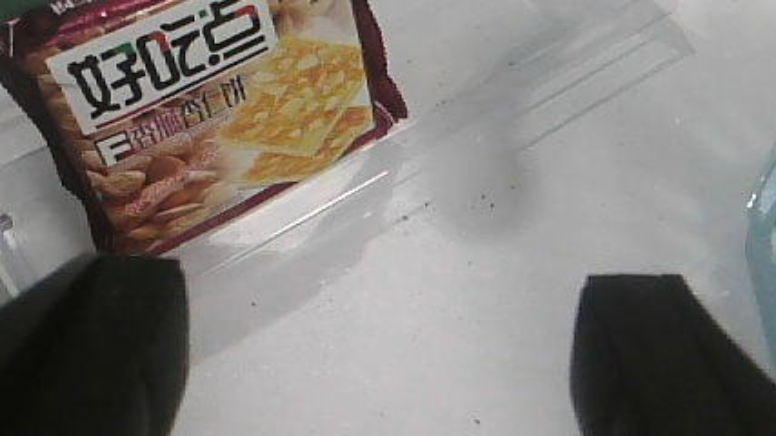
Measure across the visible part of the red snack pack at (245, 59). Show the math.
Real span ≈ 13.5 cm
Opposite edges: (54, 152), (366, 1)
Apparent span = sqrt((366 - 54)^2 + (152 - 1)^2) = 347 px
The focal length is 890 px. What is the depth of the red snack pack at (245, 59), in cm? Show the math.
Distance = focal length * real span / apparent span = 890 * 13.5 / 347 = 34.6 cm
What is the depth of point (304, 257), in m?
0.400
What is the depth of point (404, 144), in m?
0.434
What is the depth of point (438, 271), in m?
0.397
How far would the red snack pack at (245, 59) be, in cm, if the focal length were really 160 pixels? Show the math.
Distance = focal length * real span / apparent span = 160 * 13.5 / 347 = 6.2 cm
